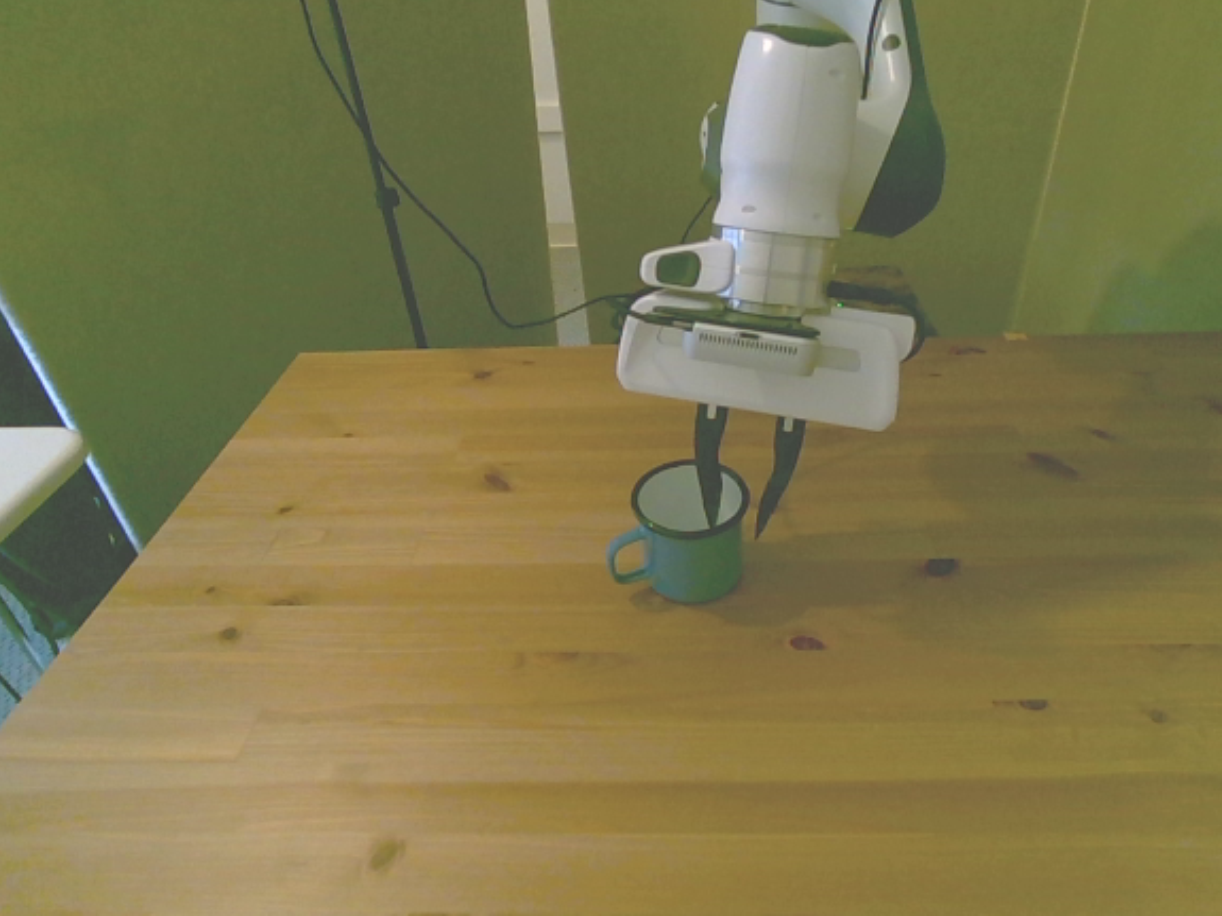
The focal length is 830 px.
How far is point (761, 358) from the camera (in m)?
0.572
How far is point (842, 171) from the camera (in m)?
0.532
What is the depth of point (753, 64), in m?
0.516
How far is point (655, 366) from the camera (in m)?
0.592
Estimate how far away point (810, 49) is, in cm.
50.4
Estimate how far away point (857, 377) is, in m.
0.559
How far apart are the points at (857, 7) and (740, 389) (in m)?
0.339
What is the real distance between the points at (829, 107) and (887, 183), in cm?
10.6
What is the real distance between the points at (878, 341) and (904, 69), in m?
0.231
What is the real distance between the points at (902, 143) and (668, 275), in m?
0.197
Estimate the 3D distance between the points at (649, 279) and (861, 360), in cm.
15.4
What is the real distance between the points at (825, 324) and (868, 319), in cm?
2.8
